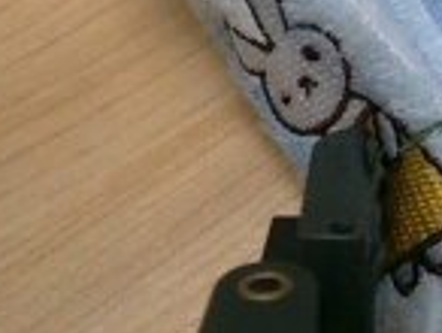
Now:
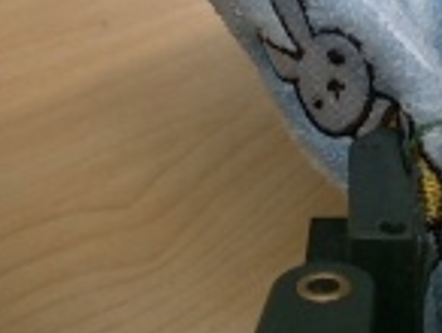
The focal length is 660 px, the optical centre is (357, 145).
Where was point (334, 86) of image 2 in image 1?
moved
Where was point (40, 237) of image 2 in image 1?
out of view
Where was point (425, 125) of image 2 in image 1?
moved
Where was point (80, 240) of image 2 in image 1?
out of view
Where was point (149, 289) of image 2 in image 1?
out of view
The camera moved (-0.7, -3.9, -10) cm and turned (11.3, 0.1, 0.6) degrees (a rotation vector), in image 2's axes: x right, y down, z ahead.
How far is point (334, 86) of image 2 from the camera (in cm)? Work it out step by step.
In image 1: it moved, so can't triangulate
Depth ~ 12.0 cm
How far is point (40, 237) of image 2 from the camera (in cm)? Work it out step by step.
In image 1: out of view, so can't triangulate
Depth ~ 23.0 cm
